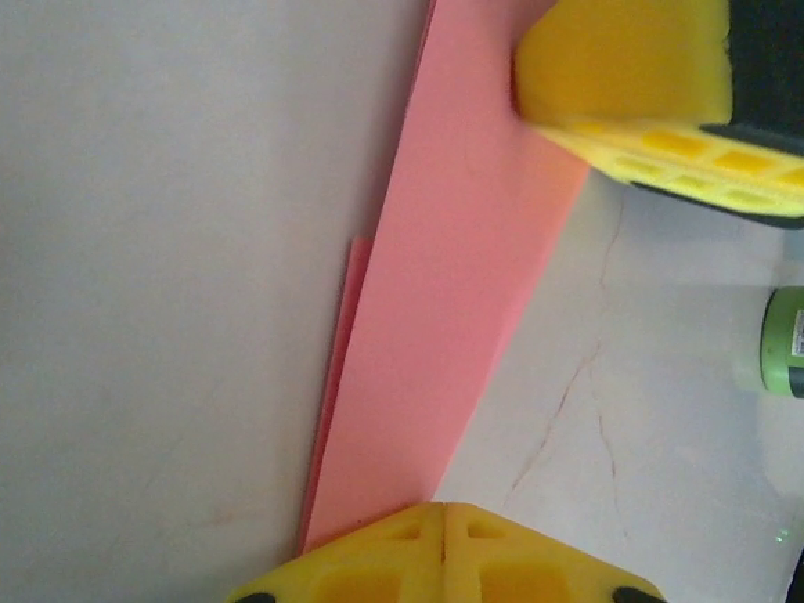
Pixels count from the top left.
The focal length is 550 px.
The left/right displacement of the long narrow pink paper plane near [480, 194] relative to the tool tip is 0.7 cm right.
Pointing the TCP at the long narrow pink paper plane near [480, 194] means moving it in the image up.
